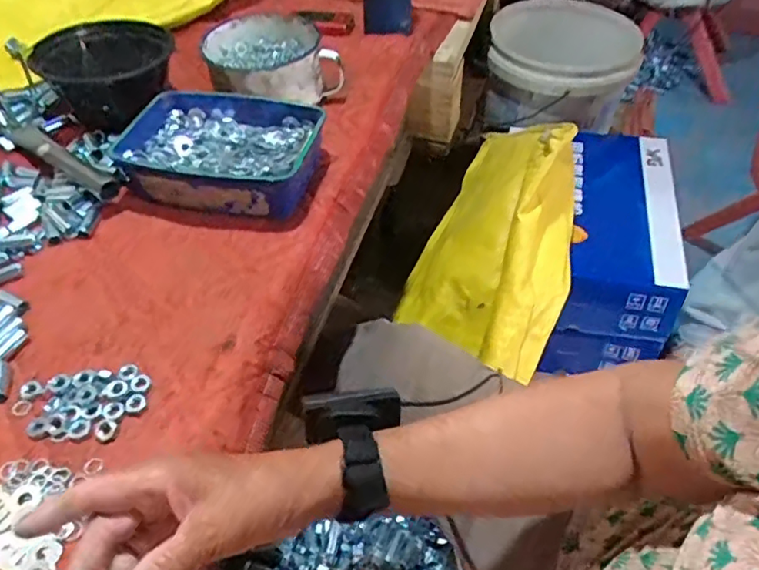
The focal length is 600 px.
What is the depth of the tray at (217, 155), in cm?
66.4
